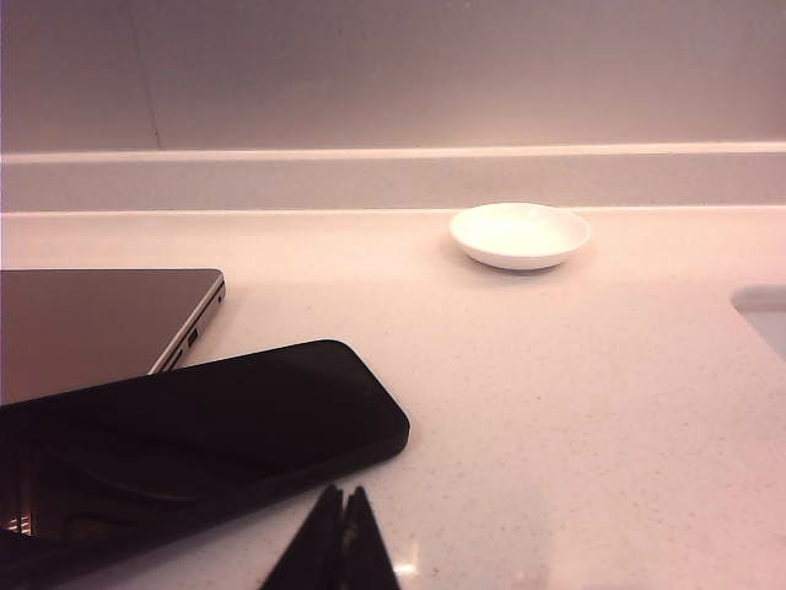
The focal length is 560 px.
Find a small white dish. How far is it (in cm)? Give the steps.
Location: (520, 235)
Opposite edges: (452, 237), (590, 237)
Size in pixels = 590 - 452 = 138 px
Actual size ≈ 9.8 cm
Depth = focal length × actual size / size in pixels = 560 × 9.8 / 138 = 39.8 cm
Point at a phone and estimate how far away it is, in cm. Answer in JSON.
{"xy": [186, 449], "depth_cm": 22.2}
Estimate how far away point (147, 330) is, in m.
0.301
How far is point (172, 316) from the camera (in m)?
0.313
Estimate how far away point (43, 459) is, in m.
0.211
